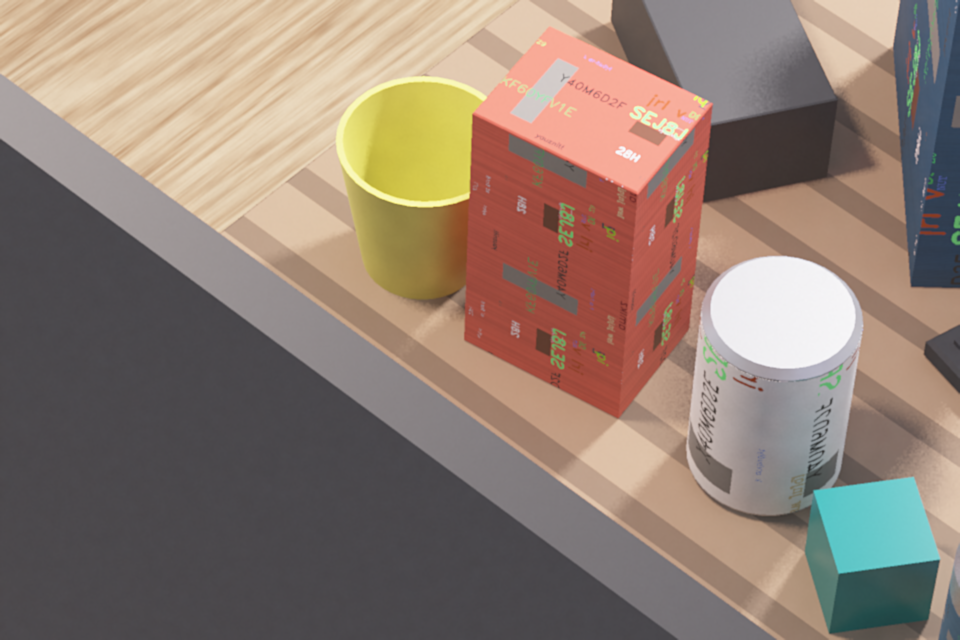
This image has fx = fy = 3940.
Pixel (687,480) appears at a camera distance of 1.87 m.
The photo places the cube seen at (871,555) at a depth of 1.79 m.
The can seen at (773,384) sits 1.78 m from the camera.
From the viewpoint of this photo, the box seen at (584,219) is 1.80 m away.
